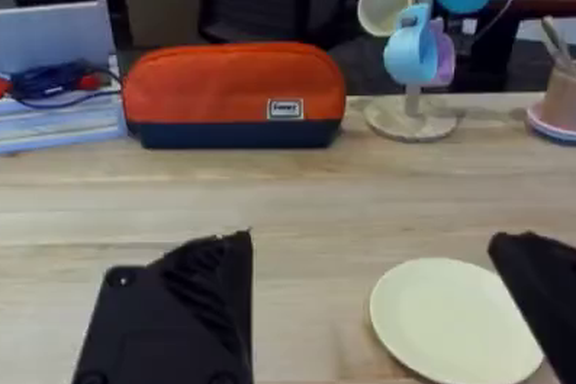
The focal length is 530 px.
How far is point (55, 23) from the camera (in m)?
0.599
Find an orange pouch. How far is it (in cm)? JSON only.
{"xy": [229, 96], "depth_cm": 53.7}
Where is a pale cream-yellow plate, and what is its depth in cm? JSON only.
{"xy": [451, 329], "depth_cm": 36.1}
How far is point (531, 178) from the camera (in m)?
0.507
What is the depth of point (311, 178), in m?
0.514
